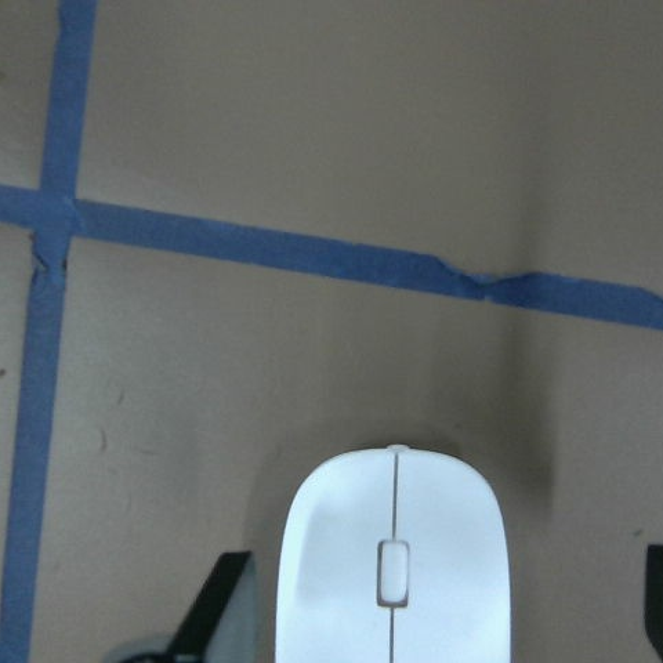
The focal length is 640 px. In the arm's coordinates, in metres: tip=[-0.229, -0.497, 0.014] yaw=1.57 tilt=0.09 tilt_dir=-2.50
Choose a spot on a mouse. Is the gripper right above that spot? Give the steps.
Mouse: at (391, 567)
Spot straight below the gripper: (446, 562)
Gap right in the picture ≈ -0.014 m
Gap up in the picture ≈ 0.002 m
Picture right, in the arm's axes = (cos(yaw), sin(yaw)) = (cos(1.57), sin(1.57)) = (0.001, 1.000)
Picture up, in the arm's axes = (-sin(yaw), cos(yaw)) = (-1.000, 0.001)
Move = gap right × picture right + gap up × picture up = -0.014 × (0.001, 1.000) + 0.002 × (-1.000, 0.001) = (-0.002, -0.014) m
Target = tip + move = (-0.229, -0.497) + (-0.002, -0.014) = (-0.231, -0.511) m
Distance to move = √((-0.002)² + (-0.014)²) = 0.014 m
Lined up (within 0.02 m)? 0.014 < 0.02, so yes
